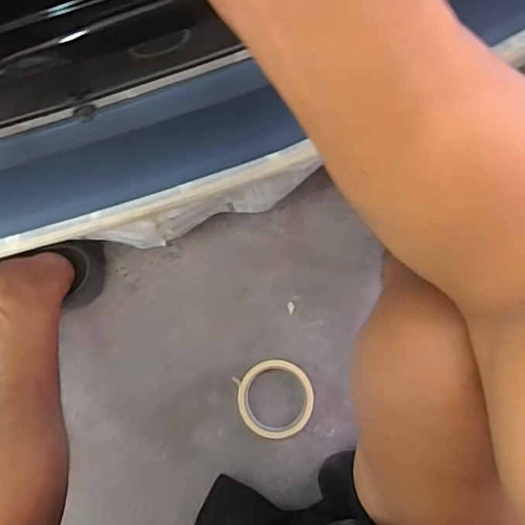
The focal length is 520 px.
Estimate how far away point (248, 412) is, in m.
0.668
